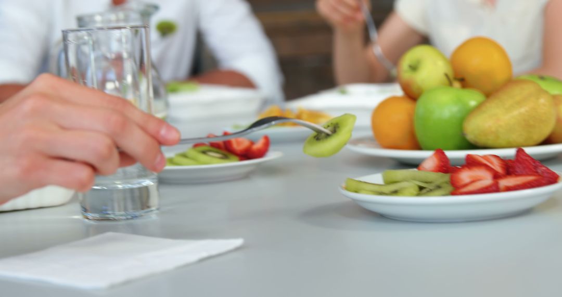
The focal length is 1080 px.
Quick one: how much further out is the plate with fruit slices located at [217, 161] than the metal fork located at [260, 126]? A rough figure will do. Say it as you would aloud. eighteen centimetres
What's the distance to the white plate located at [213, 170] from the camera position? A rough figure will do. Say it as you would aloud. one hundred eight centimetres
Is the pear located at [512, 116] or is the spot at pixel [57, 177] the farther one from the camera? the pear located at [512, 116]
